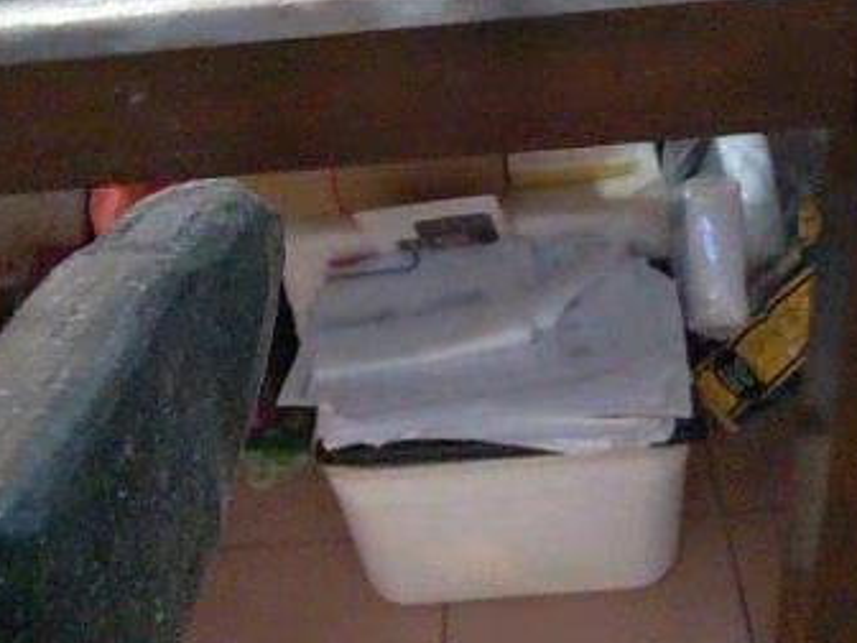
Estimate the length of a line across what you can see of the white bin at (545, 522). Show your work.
True size ≈ 27.9 cm
Edge pixels: (352, 535), (680, 514)
Apparent size = √((680 − 352)² + (535 − 514)²) = 329 px
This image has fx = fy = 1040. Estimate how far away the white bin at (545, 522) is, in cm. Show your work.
Depth = focal length × true size ÷ apparent size = 1040 × 27.9 ÷ 329 = 88.2 cm
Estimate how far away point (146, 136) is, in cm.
42.0
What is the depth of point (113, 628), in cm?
6.7
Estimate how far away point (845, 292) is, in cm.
49.7
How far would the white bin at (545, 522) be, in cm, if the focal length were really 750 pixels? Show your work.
Depth = focal length × true size ÷ apparent size = 750 × 27.9 ÷ 329 = 63.6 cm
